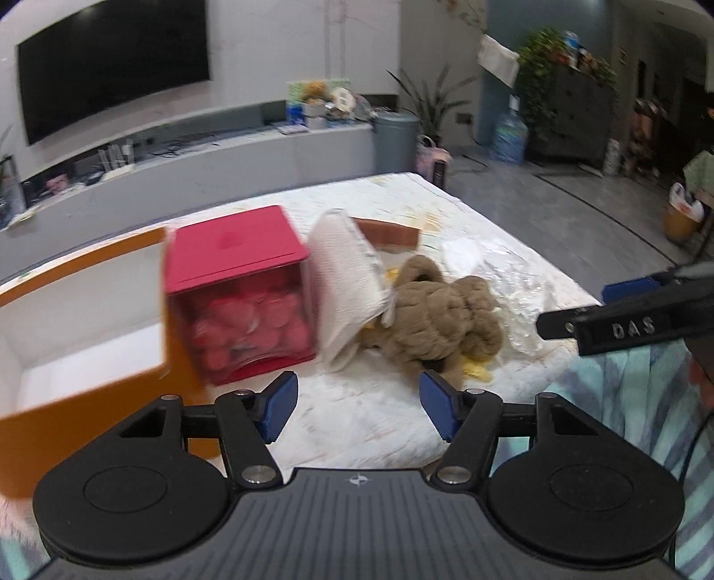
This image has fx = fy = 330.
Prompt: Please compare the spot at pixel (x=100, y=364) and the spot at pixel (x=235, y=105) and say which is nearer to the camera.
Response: The spot at pixel (x=100, y=364).

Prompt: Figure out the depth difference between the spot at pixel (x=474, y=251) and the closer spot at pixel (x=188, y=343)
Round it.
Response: 21 centimetres.

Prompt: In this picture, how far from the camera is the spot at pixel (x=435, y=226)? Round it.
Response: 54 centimetres.

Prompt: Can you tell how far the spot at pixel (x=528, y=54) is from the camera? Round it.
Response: 178 centimetres.

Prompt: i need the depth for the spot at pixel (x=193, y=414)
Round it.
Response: 9 centimetres.

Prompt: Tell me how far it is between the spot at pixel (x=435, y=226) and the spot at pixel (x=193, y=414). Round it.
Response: 51 centimetres.

